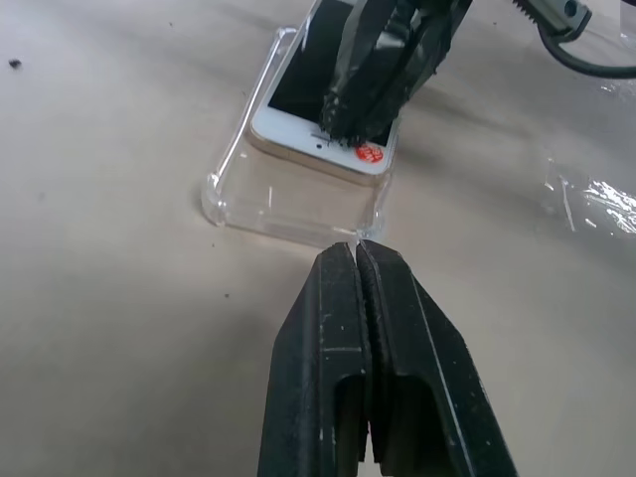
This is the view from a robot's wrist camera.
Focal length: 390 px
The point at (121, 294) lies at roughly 10.0 centimetres from the camera.
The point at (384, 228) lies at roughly 13.2 centimetres from the camera.
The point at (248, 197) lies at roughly 12.8 centimetres from the camera.
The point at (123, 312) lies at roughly 9.7 centimetres from the camera.
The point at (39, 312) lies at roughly 9.4 centimetres from the camera.
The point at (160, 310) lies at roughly 9.9 centimetres from the camera.
